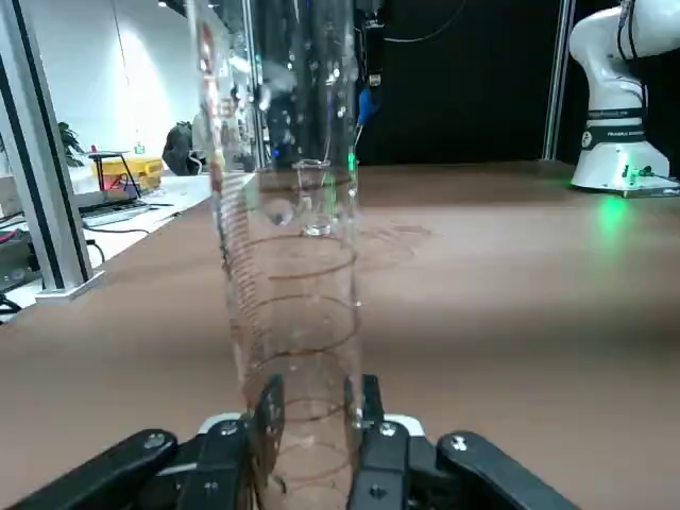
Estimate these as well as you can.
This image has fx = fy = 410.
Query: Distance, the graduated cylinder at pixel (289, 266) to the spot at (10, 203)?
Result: 47.7 inches
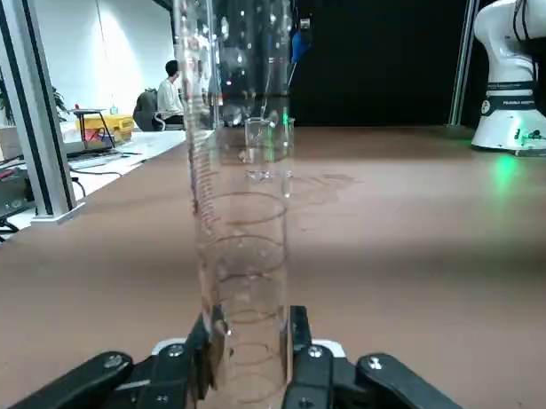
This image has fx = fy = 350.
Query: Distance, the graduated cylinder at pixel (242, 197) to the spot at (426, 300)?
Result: 10.9 inches
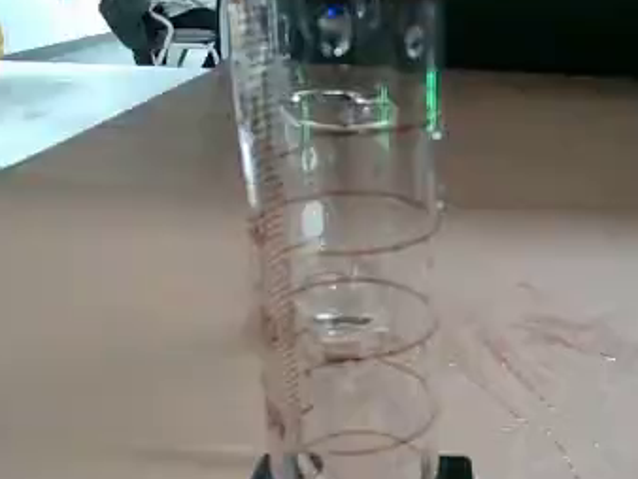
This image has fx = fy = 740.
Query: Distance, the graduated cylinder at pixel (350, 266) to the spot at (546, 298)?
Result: 14.7 inches
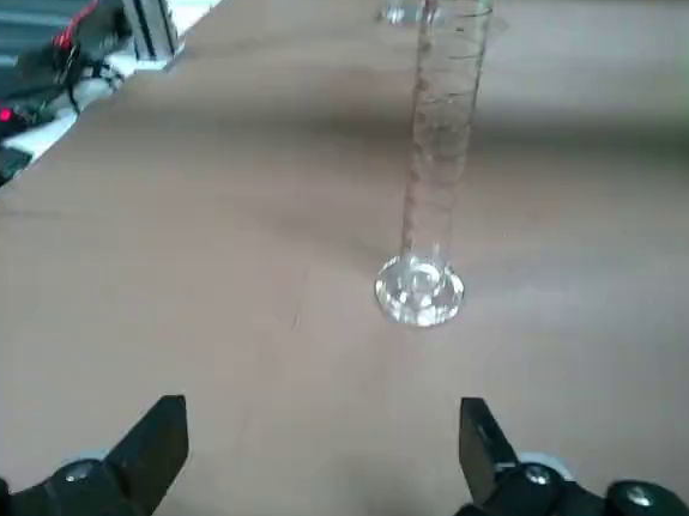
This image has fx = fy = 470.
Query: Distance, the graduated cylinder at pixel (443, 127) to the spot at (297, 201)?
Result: 7.8 inches
